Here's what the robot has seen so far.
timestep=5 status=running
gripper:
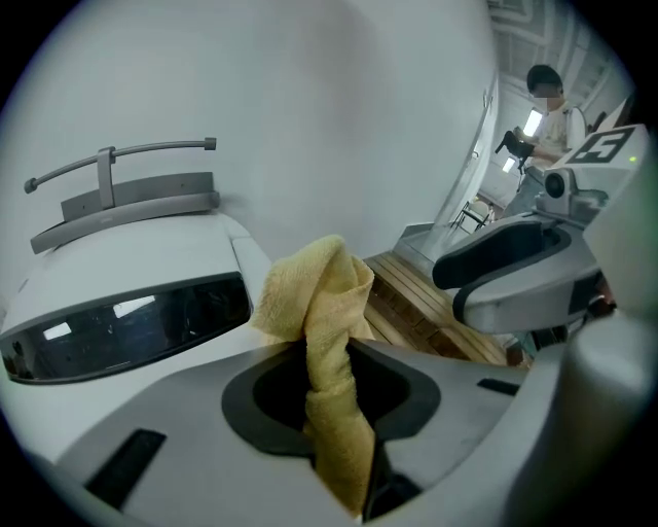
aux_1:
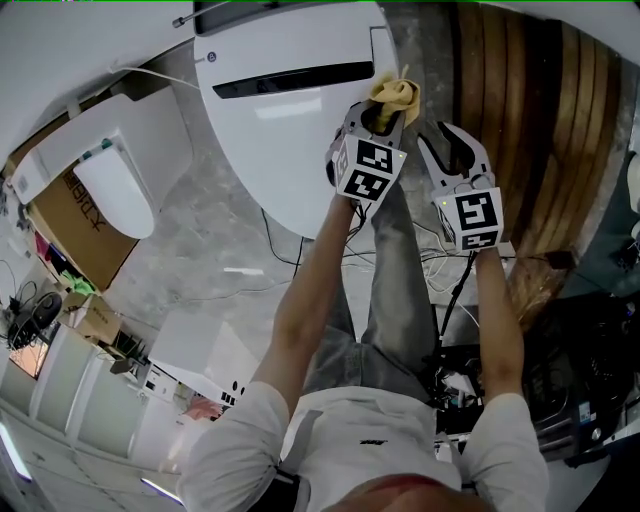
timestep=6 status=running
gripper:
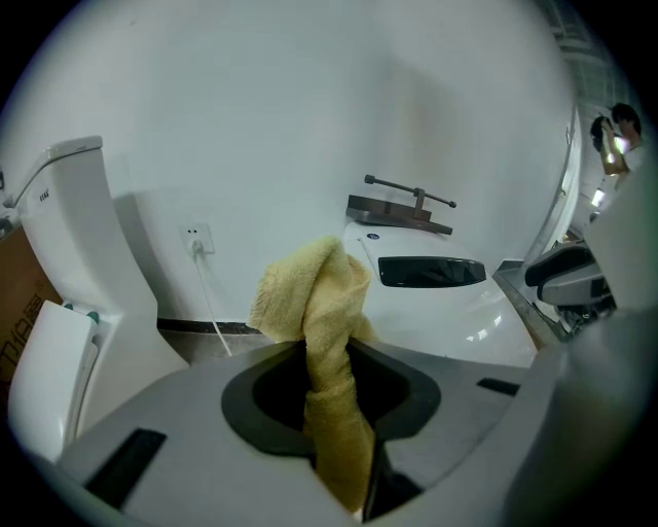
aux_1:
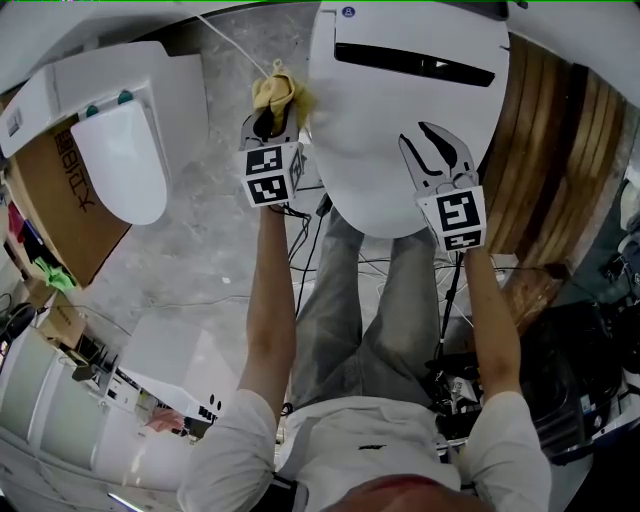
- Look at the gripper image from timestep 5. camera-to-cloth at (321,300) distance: 8.6 cm
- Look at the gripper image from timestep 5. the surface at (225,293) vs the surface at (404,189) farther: the surface at (404,189)
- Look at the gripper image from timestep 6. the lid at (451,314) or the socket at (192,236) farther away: the socket
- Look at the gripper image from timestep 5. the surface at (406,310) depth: 70.6 cm
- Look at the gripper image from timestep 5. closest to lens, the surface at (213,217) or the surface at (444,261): the surface at (444,261)
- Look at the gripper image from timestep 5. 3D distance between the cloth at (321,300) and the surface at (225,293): 7.8 cm
